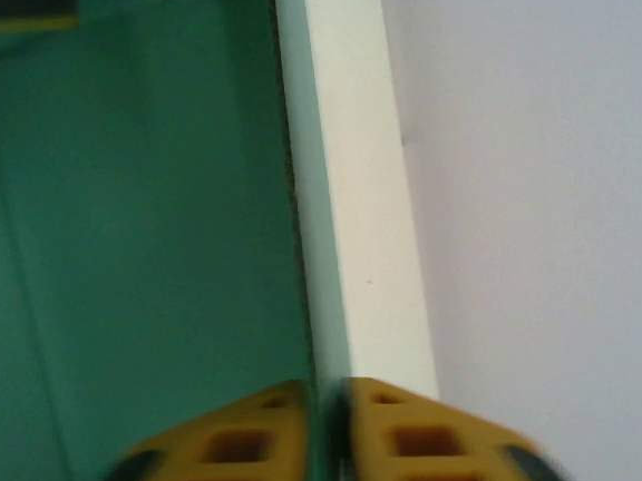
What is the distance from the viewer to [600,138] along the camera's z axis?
14.53 inches

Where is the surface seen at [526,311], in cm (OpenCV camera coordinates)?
(21.8, 7.5, 45.4)

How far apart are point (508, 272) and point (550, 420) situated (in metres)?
0.173

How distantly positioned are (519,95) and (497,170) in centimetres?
7.2

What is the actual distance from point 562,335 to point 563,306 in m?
0.033

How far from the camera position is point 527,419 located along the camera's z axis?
0.479m

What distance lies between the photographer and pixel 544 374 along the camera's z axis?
1.512 ft

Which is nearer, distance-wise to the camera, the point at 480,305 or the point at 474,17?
the point at 474,17

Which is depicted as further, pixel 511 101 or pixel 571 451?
pixel 571 451

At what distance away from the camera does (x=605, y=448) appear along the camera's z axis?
44.2cm

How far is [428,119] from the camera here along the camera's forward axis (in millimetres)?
432

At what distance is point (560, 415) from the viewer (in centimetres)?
46.1

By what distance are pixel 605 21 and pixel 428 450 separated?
414 millimetres

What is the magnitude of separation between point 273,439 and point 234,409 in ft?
0.041

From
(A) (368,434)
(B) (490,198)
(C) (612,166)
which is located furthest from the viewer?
(B) (490,198)

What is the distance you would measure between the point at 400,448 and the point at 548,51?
405 mm

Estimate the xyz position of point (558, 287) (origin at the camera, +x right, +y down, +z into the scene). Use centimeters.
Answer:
(23.9, 4.8, 43.0)

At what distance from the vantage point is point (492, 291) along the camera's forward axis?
1.525 ft

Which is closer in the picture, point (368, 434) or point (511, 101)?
point (368, 434)

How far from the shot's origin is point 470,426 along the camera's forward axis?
0.070 m

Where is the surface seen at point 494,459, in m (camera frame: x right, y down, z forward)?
(0.025, 0.031, 0.061)

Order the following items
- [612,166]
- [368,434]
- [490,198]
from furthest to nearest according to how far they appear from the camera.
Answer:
[490,198], [612,166], [368,434]

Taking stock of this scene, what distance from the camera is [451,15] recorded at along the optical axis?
0.392 metres
